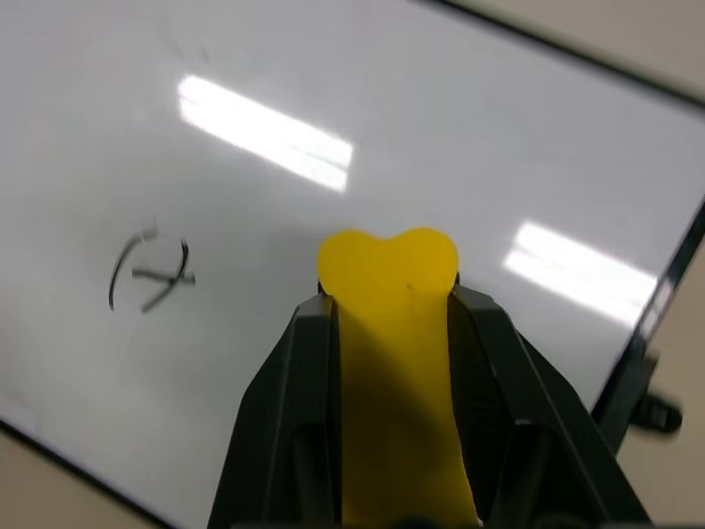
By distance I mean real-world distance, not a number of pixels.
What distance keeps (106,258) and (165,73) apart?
0.207 feet

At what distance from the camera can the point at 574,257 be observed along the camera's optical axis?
0.397 feet

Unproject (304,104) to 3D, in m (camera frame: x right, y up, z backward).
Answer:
(-0.013, 0.049, -0.131)

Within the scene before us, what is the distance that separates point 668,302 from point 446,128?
7.9 cm

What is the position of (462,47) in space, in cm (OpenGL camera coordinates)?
(3.3, 6.2, -12.4)

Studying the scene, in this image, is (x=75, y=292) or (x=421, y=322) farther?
(x=75, y=292)

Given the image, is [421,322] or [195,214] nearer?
[421,322]

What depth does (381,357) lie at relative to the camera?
3.51 inches

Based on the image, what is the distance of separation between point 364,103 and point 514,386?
94 mm

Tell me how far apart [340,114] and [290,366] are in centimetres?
8.7

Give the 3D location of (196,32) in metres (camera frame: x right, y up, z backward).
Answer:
(-0.047, 0.073, -0.135)

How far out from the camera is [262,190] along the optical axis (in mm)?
133

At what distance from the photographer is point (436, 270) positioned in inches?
3.55

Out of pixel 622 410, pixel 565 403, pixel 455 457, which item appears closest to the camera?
pixel 565 403

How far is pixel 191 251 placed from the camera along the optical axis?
0.452 ft

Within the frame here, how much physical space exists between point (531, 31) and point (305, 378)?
0.116m

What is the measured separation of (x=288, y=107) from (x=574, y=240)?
0.302 ft

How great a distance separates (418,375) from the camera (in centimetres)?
8.8

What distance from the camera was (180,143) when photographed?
0.449 ft

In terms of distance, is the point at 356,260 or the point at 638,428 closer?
the point at 356,260

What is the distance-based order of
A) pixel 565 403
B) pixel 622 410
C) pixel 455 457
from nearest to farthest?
pixel 565 403 < pixel 455 457 < pixel 622 410

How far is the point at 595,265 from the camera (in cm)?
12.0

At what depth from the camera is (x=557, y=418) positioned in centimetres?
6.0
